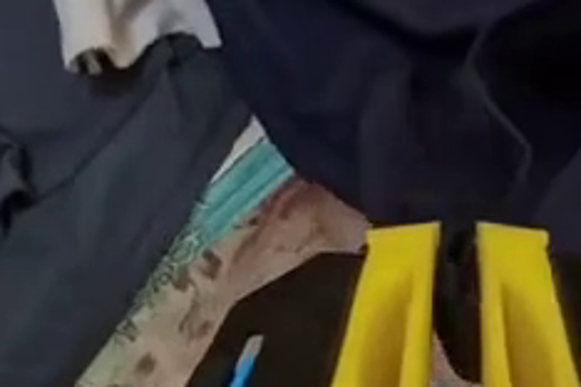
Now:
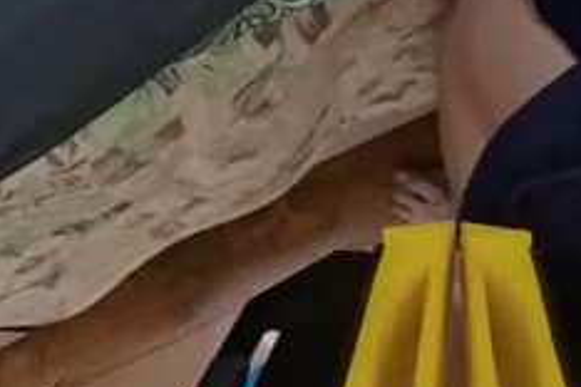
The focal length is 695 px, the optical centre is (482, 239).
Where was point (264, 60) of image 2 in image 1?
[187, 299]
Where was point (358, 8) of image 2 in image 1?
[238, 246]
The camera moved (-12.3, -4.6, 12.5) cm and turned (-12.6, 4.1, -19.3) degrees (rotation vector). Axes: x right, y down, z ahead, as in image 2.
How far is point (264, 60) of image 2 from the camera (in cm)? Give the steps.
Match in image 1: (187, 299)
Lens distortion: too large to triangulate
Depth ≈ 31.9 cm
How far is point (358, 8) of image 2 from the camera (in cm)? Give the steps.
Match in image 1: (238, 246)
Lens distortion: too large to triangulate
Depth ≈ 32.5 cm
